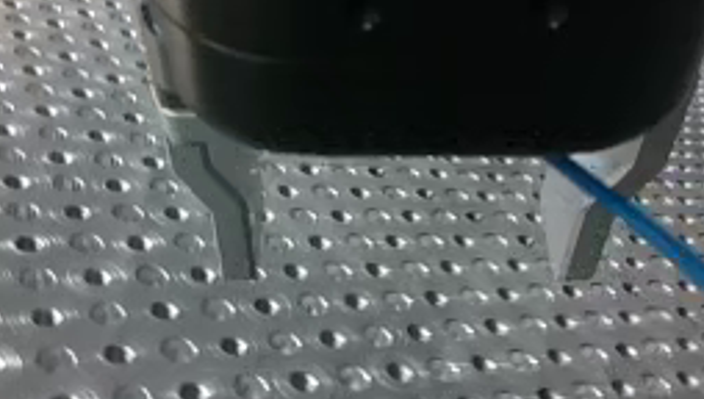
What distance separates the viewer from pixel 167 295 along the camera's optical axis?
0.22 metres

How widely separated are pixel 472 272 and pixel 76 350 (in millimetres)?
131

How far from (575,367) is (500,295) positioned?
0.04 m

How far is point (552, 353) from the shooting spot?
0.25 m

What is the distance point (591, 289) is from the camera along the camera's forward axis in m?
0.29

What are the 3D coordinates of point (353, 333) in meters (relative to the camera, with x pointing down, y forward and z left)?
(0.037, 0.229, 0.000)

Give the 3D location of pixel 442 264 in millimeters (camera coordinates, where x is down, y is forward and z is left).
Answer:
(21, 274, -29)

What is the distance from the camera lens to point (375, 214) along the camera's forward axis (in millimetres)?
289

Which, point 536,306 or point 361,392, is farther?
point 536,306

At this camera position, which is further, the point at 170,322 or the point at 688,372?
the point at 688,372

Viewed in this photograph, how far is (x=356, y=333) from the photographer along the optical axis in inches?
9.03

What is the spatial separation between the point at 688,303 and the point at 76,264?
211 mm

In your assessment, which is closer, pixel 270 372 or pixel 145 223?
pixel 270 372

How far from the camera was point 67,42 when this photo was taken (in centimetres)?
32.2

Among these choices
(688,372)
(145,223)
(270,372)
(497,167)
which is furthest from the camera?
(497,167)

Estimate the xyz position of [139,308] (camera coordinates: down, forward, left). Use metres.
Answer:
(0.028, 0.210, 0.053)

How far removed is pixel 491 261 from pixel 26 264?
0.15 m

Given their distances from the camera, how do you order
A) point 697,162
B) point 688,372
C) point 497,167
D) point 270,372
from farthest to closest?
point 697,162 → point 497,167 → point 688,372 → point 270,372

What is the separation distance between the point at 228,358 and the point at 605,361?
0.394 ft

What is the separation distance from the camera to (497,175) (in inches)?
13.50

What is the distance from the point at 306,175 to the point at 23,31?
12.4 cm

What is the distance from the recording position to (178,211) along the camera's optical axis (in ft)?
0.83

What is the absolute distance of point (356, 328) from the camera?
231 mm
